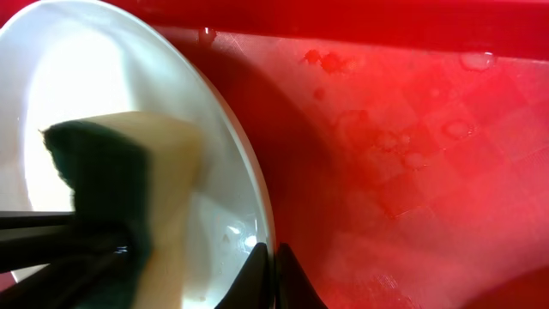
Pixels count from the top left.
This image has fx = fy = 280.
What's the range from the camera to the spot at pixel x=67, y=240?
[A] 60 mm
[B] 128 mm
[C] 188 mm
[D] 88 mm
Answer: [D]
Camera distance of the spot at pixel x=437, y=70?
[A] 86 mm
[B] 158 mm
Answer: [A]
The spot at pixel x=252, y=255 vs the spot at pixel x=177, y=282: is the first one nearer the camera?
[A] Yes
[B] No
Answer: [A]
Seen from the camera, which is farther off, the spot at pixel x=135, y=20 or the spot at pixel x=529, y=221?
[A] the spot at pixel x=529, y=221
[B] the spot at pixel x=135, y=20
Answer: [B]
